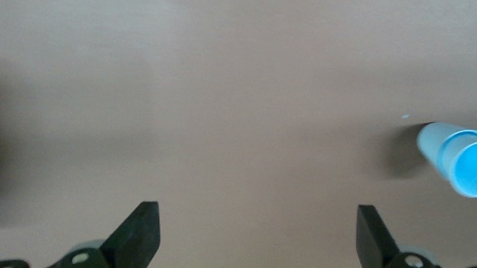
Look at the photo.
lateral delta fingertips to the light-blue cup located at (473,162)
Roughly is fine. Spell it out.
right by twenty-eight centimetres

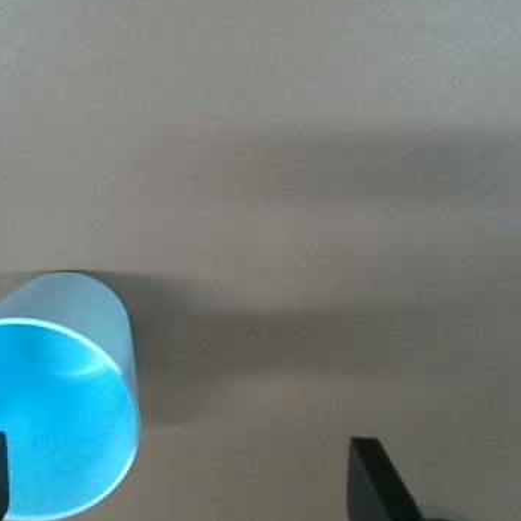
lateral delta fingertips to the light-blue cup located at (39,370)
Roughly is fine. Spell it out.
left by seven centimetres

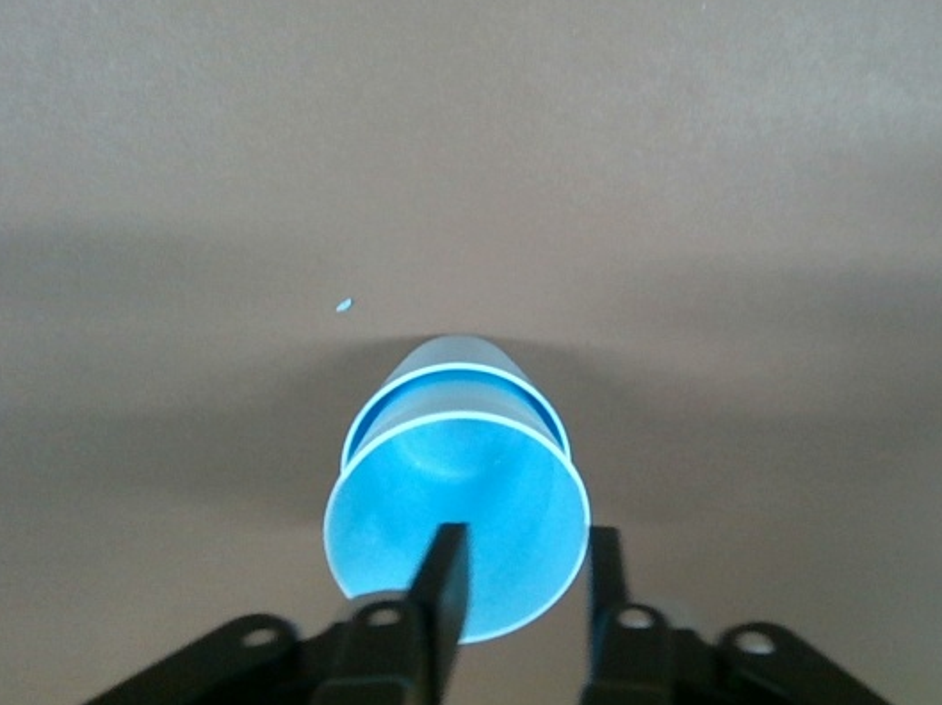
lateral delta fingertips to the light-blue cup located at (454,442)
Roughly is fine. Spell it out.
left by four centimetres

